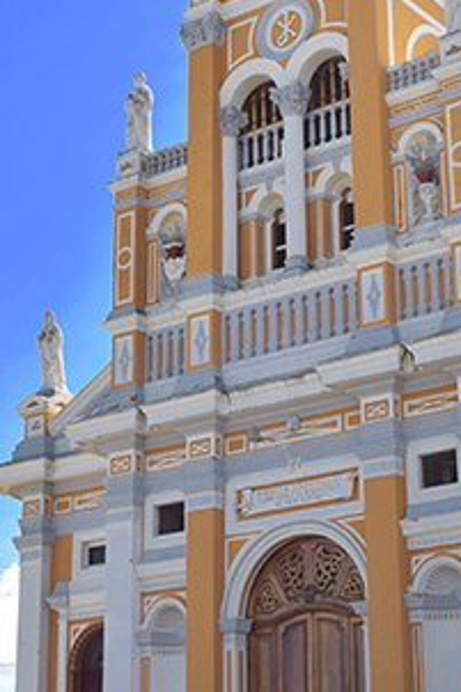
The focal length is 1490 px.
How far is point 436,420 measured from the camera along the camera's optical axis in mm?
19652

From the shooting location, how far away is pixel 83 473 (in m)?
24.3

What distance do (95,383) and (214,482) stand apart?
394cm

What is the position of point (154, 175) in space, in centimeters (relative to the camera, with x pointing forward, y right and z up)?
(2443, -124, 280)

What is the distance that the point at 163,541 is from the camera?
22.3 m

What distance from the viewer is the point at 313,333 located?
21392 mm

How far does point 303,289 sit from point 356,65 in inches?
137

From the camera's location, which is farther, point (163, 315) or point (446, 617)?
point (163, 315)

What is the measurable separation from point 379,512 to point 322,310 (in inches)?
127

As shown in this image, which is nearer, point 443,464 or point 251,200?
point 443,464

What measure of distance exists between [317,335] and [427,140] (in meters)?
3.26

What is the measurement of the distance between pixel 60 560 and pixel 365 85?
29.8ft

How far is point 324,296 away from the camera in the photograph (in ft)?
70.2

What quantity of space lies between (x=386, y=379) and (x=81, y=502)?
6597 millimetres

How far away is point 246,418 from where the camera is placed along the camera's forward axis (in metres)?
21.8

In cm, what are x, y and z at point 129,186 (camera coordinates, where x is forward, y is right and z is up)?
(2446, -165, 262)

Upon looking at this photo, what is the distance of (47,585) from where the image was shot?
79.5 feet

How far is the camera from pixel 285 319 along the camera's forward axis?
71.4 ft

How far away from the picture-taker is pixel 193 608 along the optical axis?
21333 mm

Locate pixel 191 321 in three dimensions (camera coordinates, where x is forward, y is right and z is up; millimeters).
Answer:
(22717, -589, 370)

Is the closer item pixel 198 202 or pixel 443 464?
pixel 443 464
